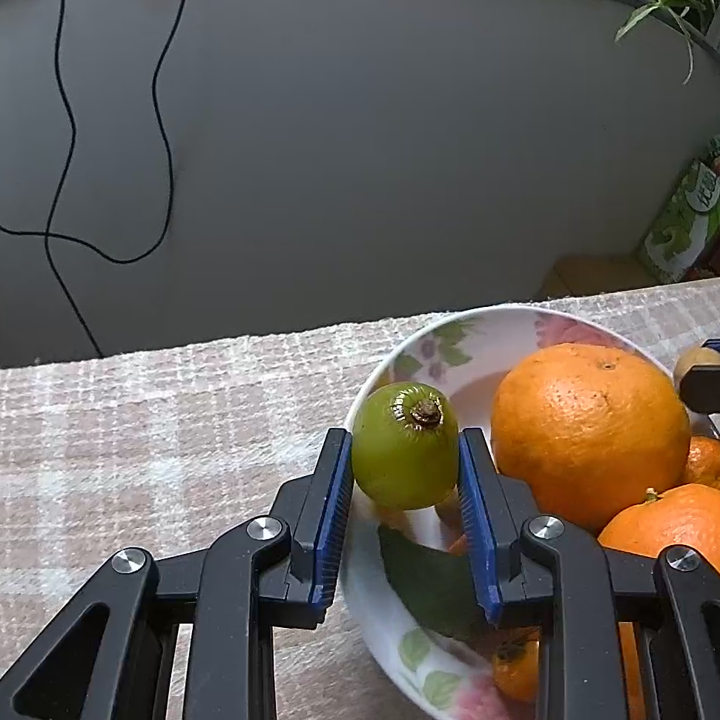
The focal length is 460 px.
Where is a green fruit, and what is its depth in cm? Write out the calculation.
Position in the image: (407, 428)
Edges: (352, 444), (458, 446)
Span in pixels = √((458 − 352)² + (446 − 444)²) = 106 px
True span ≈ 2.7 cm
Distance = focal length × true span / span in pixels = 460 × 2.7 / 106 = 11.7 cm
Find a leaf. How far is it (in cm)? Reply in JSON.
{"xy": [444, 592], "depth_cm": 10.6}
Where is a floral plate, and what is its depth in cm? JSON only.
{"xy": [465, 351], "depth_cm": 18.0}
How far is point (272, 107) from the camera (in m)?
0.38
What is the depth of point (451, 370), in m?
0.18
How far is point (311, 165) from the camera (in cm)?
44.7
